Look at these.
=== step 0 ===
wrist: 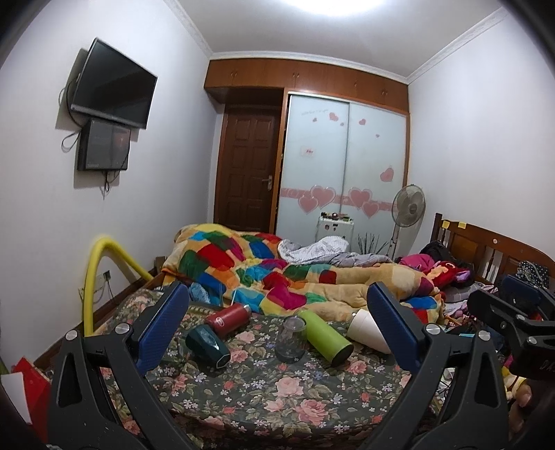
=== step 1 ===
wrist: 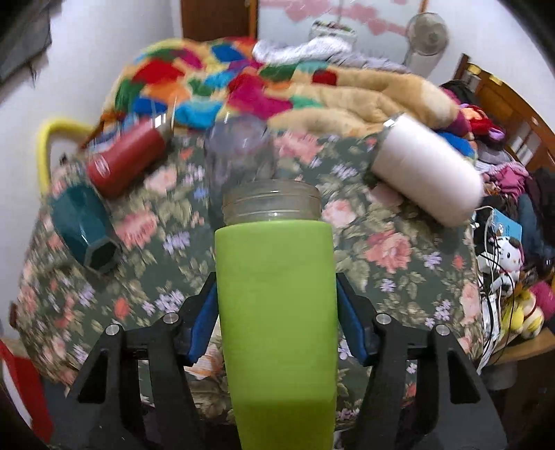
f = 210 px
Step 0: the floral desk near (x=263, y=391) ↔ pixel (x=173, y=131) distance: 217 cm
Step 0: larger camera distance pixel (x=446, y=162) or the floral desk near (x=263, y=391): Pixel (x=446, y=162)
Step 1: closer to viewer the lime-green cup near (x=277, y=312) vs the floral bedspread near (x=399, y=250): The lime-green cup
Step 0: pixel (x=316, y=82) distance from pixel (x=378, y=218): 178 cm
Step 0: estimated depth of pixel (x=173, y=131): 179 cm
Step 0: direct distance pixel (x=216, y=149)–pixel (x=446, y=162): 293 cm
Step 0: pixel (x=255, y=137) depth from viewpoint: 289 cm
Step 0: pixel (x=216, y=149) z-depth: 294 cm
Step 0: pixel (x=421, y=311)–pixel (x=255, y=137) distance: 287 cm
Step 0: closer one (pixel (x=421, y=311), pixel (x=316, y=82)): Pixel (x=421, y=311)
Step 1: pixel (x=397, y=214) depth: 22 cm
